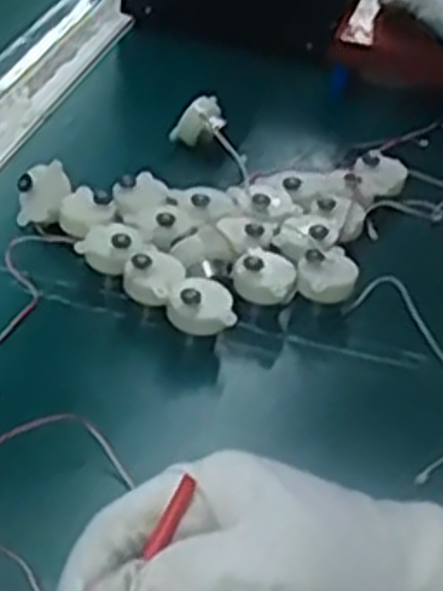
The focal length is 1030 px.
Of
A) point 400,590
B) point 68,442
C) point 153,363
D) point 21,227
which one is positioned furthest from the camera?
point 21,227

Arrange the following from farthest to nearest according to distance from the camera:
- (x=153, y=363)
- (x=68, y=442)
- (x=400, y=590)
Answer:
(x=153, y=363) > (x=68, y=442) > (x=400, y=590)

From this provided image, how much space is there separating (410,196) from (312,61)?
0.193 metres

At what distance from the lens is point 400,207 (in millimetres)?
648

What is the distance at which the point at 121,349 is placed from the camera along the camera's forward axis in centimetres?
53.4

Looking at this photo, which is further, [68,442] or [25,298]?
[25,298]

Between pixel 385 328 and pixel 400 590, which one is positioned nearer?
pixel 400 590

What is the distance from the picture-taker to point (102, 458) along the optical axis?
0.454m

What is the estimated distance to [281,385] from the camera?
1.742ft

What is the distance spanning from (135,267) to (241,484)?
0.249 meters

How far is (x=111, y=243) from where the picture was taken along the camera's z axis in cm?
55.0

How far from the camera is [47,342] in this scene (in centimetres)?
53.1

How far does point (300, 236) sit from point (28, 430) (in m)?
0.204

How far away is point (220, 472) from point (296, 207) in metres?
0.316

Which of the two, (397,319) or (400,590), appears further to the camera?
(397,319)

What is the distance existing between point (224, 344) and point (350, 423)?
3.24 inches

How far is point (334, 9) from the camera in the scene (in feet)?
2.648

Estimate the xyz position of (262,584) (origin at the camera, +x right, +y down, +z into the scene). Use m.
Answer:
(0.011, 0.078, 0.275)

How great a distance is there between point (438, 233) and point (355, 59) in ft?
0.678

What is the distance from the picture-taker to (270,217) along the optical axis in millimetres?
593

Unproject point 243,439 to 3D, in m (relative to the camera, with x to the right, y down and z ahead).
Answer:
(0.011, 0.071, 0.511)

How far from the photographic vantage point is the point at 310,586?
282mm

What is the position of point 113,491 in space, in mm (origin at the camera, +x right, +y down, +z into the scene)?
(-48, 86, 451)
